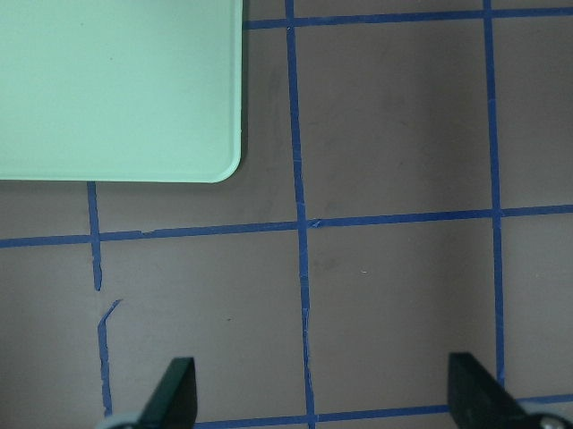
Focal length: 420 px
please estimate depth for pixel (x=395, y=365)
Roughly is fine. 20 inches
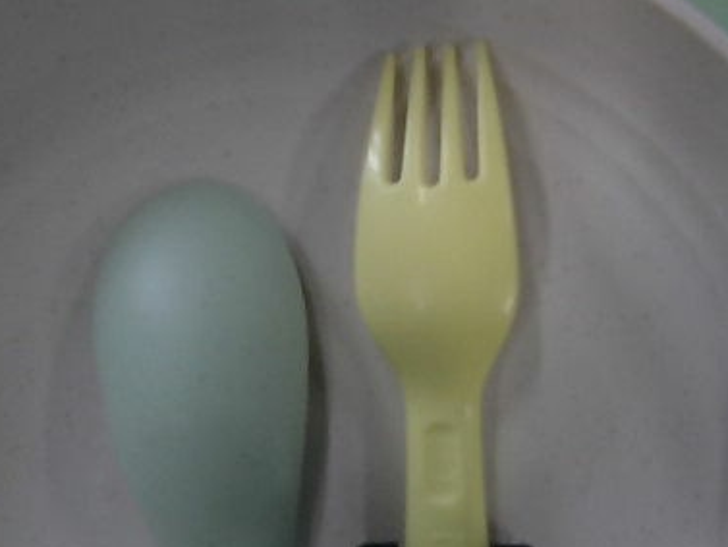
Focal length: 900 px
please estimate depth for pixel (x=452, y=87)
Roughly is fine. 6 inches
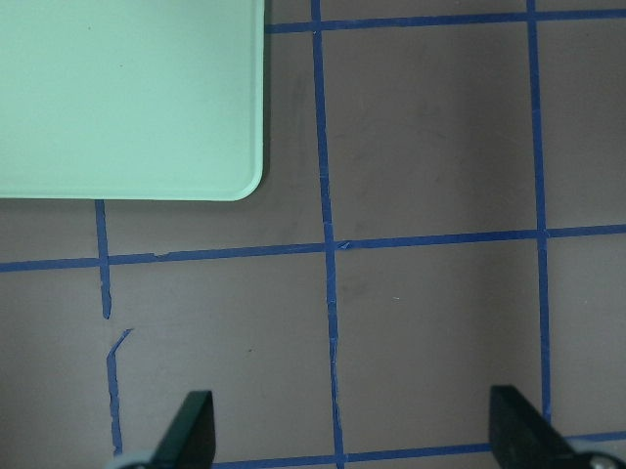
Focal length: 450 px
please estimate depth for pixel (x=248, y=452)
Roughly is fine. 20 inches
